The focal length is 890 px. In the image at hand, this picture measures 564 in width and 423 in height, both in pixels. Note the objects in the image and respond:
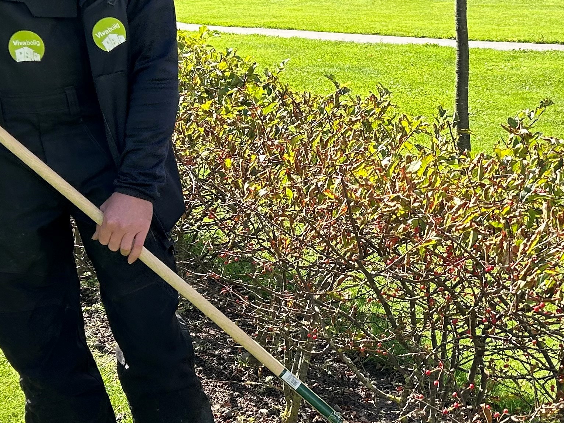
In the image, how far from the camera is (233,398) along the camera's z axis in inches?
154

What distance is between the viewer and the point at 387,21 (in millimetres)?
14211

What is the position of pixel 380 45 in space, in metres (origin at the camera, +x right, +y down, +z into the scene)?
(1.28, -2.16, 11.40)

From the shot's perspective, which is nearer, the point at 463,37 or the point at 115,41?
the point at 115,41

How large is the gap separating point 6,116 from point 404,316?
1361mm

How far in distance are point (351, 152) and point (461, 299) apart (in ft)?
2.40

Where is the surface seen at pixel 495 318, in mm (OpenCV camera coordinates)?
(575, 288, 2360)

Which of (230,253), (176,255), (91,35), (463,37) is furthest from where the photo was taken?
(463,37)

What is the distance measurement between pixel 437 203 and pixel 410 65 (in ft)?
25.4

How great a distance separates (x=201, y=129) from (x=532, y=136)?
1560mm

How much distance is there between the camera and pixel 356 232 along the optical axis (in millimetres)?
2635

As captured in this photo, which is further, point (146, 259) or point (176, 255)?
point (176, 255)

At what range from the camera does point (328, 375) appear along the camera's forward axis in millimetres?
3939

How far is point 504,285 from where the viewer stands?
231cm

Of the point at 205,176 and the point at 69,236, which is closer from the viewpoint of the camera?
the point at 69,236

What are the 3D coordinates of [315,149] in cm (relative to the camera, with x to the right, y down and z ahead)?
(12, -22, 316)

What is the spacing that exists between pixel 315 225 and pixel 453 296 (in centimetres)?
57

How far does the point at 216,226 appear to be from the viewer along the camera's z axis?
4.24 m

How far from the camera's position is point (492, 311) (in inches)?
95.1

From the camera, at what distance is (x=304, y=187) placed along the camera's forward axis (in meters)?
3.00

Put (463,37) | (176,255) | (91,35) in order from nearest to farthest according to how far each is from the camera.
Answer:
(91,35), (176,255), (463,37)

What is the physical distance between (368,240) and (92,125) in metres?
0.87

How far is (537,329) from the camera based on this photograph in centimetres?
230
